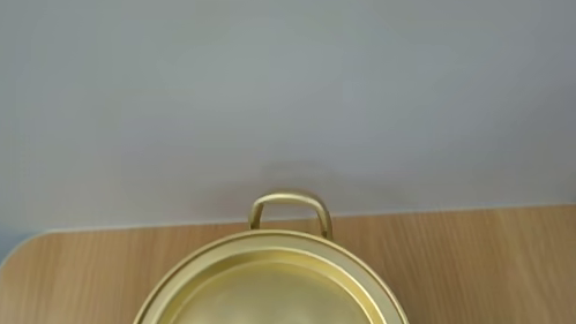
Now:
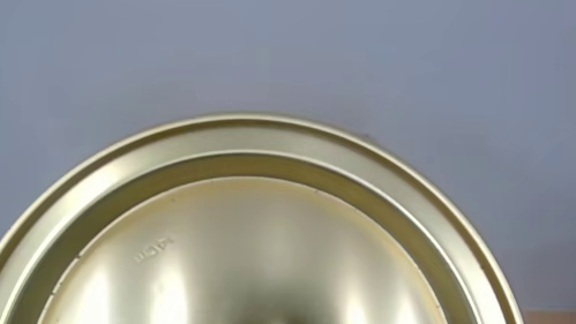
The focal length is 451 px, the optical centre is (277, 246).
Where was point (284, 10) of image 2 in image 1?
out of view
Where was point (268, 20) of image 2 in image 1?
out of view
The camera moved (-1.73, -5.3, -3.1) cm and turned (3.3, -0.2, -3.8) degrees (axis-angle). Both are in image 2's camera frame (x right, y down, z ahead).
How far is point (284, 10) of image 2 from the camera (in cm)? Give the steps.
Same point in image 1: out of view, so can't triangulate
Estimated depth ≈ 14.6 cm
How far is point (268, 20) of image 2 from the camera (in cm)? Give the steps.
Same point in image 1: out of view, so can't triangulate
Estimated depth ≈ 14.9 cm
